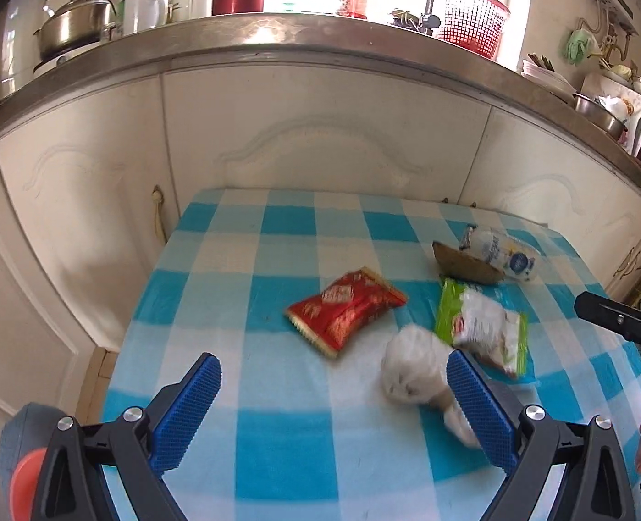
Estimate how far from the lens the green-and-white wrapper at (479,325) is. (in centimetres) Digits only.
17.0
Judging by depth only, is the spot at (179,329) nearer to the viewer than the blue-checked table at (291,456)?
no
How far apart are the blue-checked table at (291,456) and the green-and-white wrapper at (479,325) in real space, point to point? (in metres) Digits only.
0.148
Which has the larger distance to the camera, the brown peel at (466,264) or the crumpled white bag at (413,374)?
brown peel
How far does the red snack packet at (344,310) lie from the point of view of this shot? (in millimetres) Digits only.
192
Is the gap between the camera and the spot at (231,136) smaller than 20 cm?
no
